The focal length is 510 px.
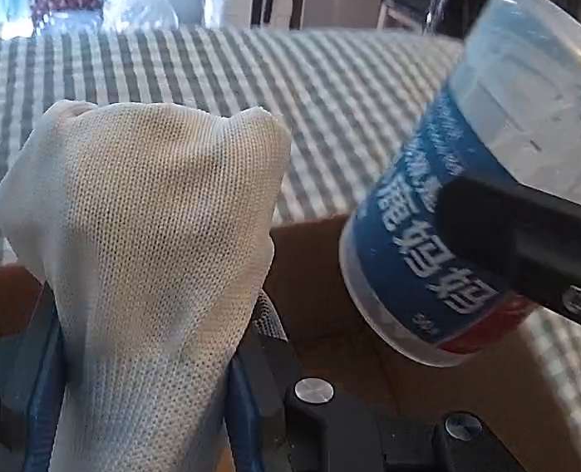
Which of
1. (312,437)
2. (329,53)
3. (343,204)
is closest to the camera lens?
(312,437)

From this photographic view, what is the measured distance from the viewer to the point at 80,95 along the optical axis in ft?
1.302

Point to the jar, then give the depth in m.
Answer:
(415, 220), 0.123 m

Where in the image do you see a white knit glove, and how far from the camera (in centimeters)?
(142,287), 9.0 centimeters

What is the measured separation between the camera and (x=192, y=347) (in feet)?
0.295

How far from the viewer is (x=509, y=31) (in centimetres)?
9.1

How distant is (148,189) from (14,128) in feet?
1.104

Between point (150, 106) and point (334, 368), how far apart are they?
22.9 cm

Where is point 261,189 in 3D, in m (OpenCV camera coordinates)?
(-0.006, -0.009, 0.102)

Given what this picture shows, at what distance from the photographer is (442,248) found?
118 mm

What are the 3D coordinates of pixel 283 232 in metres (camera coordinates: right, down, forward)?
(-0.003, -0.002, 0.220)

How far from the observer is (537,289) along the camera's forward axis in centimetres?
7.9

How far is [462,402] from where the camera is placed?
23.7 cm

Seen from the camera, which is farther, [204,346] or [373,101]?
[373,101]

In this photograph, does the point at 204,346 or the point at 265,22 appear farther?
the point at 265,22

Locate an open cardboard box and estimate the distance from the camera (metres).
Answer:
[333,329], 0.298 metres

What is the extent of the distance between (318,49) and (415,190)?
0.430 metres

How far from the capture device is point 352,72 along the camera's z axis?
49.3cm

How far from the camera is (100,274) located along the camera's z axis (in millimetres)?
89

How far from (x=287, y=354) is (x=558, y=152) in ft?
0.209
